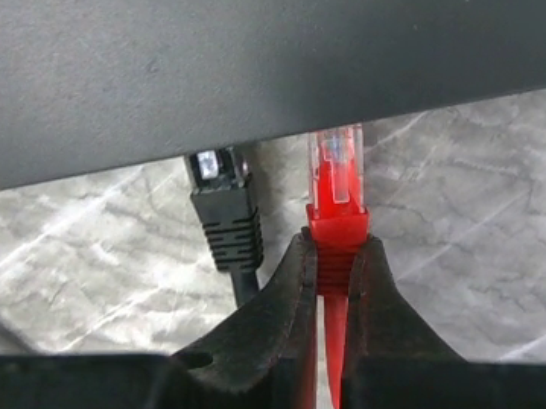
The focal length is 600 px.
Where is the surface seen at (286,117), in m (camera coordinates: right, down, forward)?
(0.003, -0.017, 0.117)

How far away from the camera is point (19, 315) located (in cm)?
17.6

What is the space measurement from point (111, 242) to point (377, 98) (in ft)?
0.28

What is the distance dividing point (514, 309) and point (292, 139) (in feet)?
0.25

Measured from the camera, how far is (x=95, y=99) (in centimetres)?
11.9

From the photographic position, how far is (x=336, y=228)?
0.439 feet

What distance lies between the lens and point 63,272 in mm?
169

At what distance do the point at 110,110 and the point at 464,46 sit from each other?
0.07 metres

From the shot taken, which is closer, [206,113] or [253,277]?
[206,113]

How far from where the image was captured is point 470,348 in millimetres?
166

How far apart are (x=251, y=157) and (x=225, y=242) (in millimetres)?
22

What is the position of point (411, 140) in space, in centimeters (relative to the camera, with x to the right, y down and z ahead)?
(3.4, -1.6, 14.3)

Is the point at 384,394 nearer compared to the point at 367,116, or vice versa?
the point at 384,394

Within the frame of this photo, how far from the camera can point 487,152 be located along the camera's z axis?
0.466 ft

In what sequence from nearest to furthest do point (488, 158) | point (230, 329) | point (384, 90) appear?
point (230, 329) → point (384, 90) → point (488, 158)

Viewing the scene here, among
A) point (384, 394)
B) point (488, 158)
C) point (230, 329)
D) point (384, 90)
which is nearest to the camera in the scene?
point (384, 394)

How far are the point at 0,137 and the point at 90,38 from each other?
2.8 centimetres

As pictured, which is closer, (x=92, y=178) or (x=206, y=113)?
(x=206, y=113)

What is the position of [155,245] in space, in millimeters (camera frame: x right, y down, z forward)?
(-30, 10, 162)

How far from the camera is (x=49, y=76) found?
0.389 ft

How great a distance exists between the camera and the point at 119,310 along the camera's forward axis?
0.17m

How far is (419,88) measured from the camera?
0.367ft

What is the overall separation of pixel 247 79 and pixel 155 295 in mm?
77
